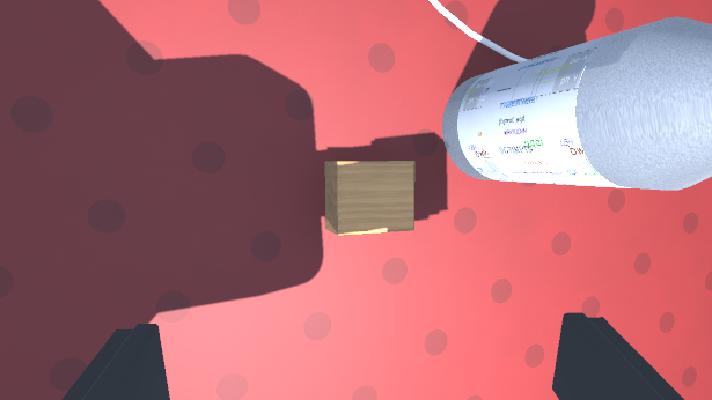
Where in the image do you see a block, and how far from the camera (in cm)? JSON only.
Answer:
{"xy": [369, 197], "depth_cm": 20.9}

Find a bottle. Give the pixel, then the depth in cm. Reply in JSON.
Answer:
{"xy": [599, 112], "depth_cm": 15.1}

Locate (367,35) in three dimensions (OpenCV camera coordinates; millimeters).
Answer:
(6, -81, 227)

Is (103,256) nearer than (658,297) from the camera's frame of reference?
Yes

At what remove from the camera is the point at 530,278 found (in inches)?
10.68

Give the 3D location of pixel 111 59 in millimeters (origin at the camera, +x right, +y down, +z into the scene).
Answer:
(-101, -58, 191)

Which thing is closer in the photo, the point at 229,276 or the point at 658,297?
the point at 229,276

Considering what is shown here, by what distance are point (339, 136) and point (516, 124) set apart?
82 millimetres

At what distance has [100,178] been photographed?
7.60 inches

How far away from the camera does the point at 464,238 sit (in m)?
0.254

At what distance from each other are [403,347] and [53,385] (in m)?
0.161

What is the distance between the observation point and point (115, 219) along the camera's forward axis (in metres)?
0.196

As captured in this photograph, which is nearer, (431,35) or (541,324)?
(431,35)

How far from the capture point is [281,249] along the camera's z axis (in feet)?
0.725

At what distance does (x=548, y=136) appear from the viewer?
17.5 cm

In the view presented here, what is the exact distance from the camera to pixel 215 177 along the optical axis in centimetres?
20.8

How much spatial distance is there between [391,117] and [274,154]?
0.204 ft

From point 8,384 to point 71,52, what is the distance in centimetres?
13.7

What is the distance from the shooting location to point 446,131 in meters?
0.241
